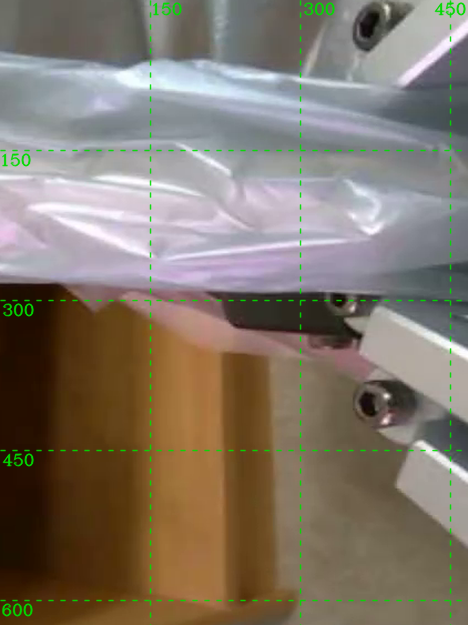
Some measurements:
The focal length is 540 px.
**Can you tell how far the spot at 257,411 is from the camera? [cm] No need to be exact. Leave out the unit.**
53

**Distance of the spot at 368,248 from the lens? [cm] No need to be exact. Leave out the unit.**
9

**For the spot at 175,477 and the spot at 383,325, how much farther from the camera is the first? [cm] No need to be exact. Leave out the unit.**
41

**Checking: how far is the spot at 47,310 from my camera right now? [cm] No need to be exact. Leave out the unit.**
66

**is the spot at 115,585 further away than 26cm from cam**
Yes.

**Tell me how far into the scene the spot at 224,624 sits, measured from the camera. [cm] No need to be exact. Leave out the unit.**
45

